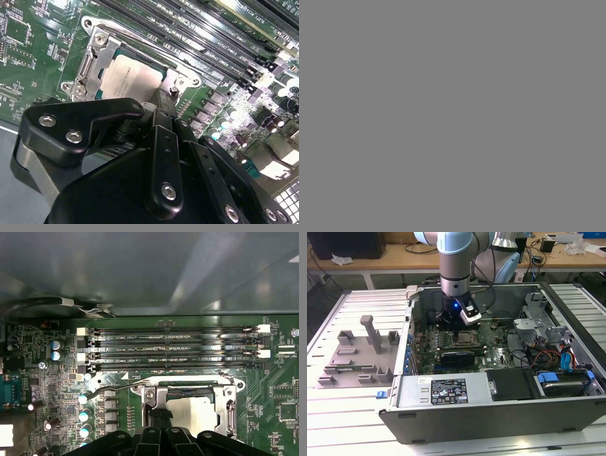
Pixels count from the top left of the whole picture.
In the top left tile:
Of the surface at (x=180, y=40) and the surface at (x=200, y=164), the camera is farther from the surface at (x=180, y=40).
Of the surface at (x=217, y=192) and the cpu at (x=128, y=77), the camera is farther from the cpu at (x=128, y=77).
The vector from the cpu at (x=128, y=77) to the surface at (x=294, y=49) has a length of 0.130 meters.
The distance from the camera to the surface at (x=294, y=49) is 0.141 meters.
Looking through the camera, the surface at (x=48, y=30) is about 0.136 meters away.
The estimated depth of the surface at (x=11, y=19) from the camera is 0.133 meters.
The z-distance from the camera to the surface at (x=7, y=25) is 0.135 meters.
